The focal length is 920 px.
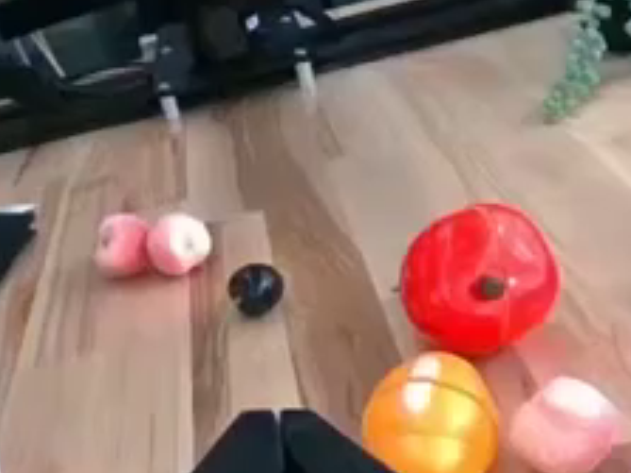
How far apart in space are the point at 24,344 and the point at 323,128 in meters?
0.274

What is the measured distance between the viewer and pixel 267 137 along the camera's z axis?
64.6 centimetres

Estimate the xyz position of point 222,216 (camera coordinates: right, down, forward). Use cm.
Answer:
(-5.7, -1.1, 54.3)

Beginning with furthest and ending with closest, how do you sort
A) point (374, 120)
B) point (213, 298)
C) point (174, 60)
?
point (174, 60)
point (374, 120)
point (213, 298)

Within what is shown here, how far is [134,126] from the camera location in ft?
2.379

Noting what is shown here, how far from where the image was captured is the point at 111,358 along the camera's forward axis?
0.425m

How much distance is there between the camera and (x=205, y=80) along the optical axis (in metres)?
0.726

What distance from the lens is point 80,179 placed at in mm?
645

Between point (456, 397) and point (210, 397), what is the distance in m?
0.118

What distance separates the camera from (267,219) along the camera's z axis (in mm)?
528

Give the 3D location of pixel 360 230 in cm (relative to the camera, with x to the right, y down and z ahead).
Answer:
(2.2, -0.2, 49.5)

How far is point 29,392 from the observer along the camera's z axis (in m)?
0.409

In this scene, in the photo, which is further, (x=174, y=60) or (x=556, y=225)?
(x=174, y=60)

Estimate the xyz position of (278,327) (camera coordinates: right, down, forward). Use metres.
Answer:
(-0.018, 0.042, 0.423)

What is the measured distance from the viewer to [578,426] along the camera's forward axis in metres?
0.297

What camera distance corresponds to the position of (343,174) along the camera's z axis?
564 mm

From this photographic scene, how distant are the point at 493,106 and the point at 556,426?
0.348 m

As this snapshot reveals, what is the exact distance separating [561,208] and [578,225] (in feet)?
0.067

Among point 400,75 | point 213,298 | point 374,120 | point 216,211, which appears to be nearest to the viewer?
point 213,298

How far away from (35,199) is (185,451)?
0.329 meters

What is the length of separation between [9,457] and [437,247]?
19.4 centimetres

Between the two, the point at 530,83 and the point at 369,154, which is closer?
the point at 369,154

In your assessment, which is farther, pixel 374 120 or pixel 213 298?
pixel 374 120
